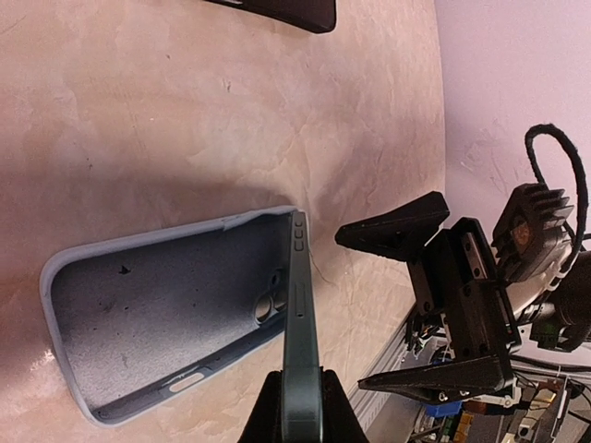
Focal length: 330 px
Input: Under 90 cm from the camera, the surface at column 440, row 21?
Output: Yes
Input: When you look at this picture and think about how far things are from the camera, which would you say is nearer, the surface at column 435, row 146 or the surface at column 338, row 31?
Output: The surface at column 338, row 31
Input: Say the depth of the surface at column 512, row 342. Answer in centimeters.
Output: Approx. 16 cm
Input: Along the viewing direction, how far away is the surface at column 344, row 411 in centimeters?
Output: Approx. 7 cm
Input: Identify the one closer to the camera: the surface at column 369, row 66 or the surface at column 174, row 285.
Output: The surface at column 174, row 285
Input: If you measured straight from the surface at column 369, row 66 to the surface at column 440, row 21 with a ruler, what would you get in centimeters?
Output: Approx. 47 cm
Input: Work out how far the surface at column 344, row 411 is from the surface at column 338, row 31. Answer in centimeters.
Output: Approx. 25 cm
